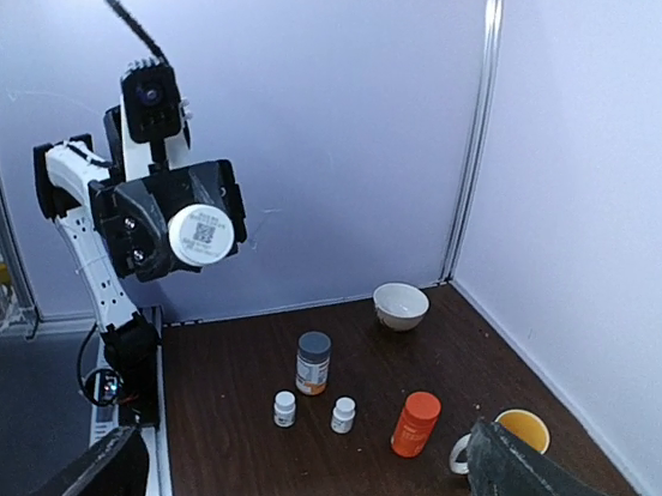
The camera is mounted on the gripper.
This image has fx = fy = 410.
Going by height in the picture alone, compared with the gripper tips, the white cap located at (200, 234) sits higher.
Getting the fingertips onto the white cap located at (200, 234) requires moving 4.5 centimetres to the left, 1.9 centimetres up and 9.5 centimetres forward.
